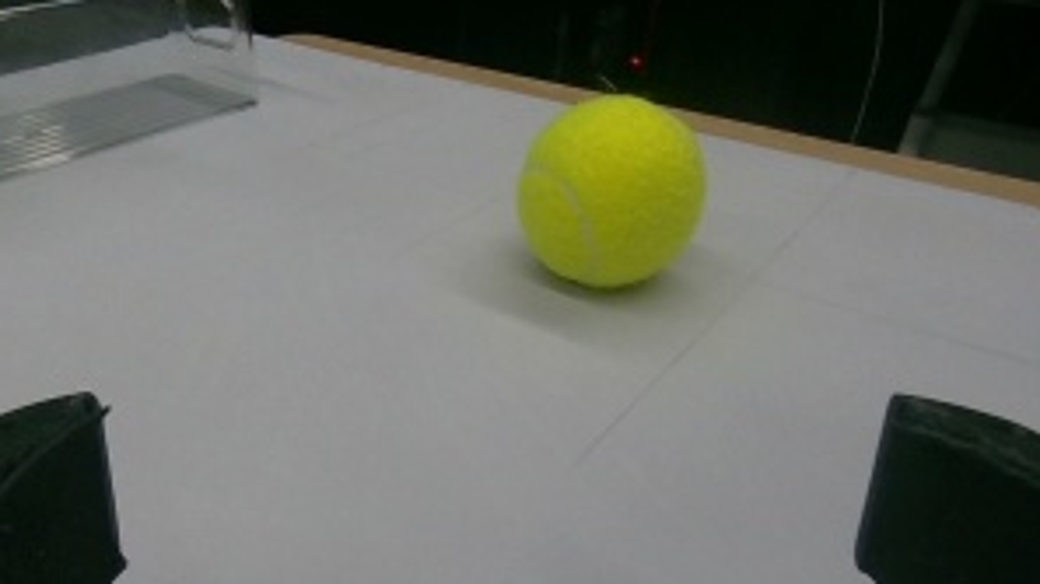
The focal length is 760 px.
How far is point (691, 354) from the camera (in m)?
0.252
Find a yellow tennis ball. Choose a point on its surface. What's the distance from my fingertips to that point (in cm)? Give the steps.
Where the fingertips would meet: at (482, 442), depth ≈ 11.2 cm
Yellow tennis ball: at (611, 187), depth ≈ 24.5 cm
Forward = object depth - fingertip depth = 24.5 - 11.2 = 13.3 cm
Right of the fingertips ≈ 5.2 cm
Down from the fingertips ≈ -7.5 cm
Total distance = √(forward² + right² + down²) = √(13.3² + 5.2² + (-7.5)²) = 16.1 cm
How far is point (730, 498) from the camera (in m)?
0.199
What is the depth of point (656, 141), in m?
0.246
